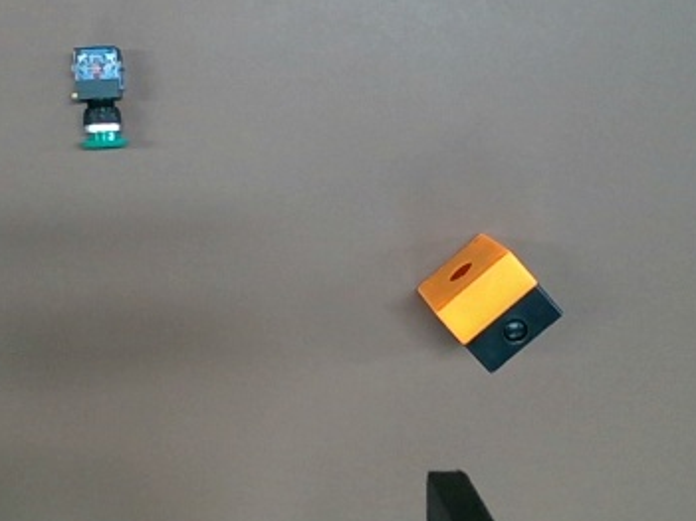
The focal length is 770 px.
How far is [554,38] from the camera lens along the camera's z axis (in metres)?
0.621

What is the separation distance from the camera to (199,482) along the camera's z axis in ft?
2.219

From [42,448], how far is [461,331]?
37.1 centimetres

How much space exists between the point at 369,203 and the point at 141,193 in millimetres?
187

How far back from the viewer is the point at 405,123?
2.044ft

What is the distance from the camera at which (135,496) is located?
0.673 m

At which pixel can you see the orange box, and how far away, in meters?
(488, 302), 0.587 meters

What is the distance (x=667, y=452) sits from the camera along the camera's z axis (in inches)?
28.20

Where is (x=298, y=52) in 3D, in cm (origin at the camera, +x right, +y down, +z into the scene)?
(-4.0, -16.5, 60.0)

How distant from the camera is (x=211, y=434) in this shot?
2.188 ft

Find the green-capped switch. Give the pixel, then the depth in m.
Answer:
(100, 96), 0.566 m

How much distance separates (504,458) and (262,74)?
391 mm

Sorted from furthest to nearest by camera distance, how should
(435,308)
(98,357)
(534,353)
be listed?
(534,353) > (98,357) > (435,308)

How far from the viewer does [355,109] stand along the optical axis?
0.616m

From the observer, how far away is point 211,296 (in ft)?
2.094

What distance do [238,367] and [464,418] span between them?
0.656 ft

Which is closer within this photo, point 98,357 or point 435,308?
point 435,308

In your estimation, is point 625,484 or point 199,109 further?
point 625,484

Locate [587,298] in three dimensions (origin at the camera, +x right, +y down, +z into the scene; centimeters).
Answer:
(19.9, 3.0, 67.5)
